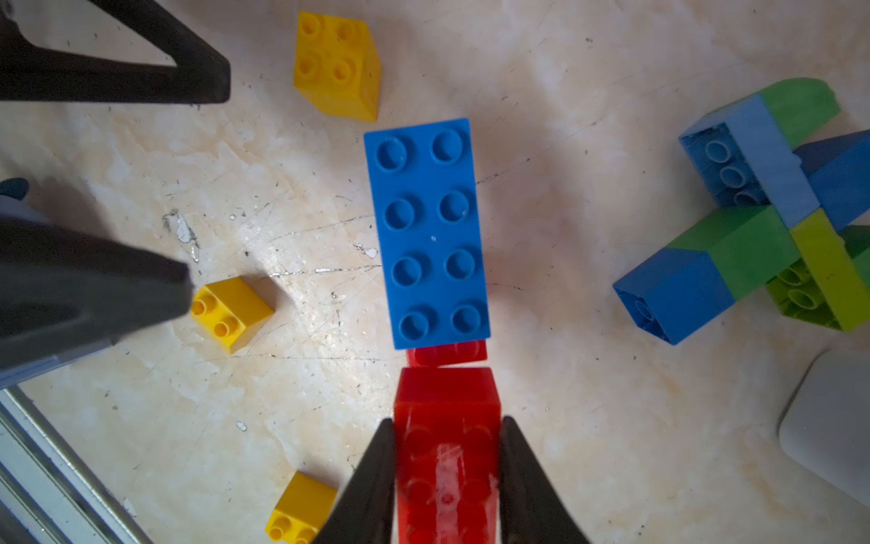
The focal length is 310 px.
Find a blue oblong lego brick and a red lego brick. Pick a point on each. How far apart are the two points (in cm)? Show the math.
Blue oblong lego brick: pixel (421, 161), depth ≈ 9.0 cm
Red lego brick: pixel (466, 352), depth ≈ 10.5 cm
Gap in the image plane ≈ 5.8 cm
Depth gap = 10.5 - 9.0 = 1.5 cm
Straight-line distance = √(gap in the image plane² + depth gap²) = √(5.8² + 1.5²) = 6.0 cm
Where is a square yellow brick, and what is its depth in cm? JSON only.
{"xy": [336, 74], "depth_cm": 14.3}
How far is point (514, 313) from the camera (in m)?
0.195
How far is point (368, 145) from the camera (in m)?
0.090
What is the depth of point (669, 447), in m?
0.204
